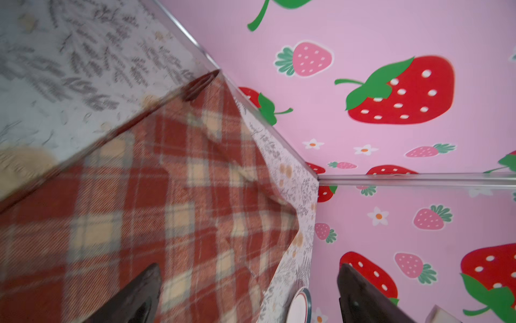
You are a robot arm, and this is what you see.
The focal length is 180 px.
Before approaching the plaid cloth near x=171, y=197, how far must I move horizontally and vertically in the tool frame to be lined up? 11.3 cm left, 6.4 cm down
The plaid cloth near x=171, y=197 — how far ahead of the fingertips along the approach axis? 15.8 cm
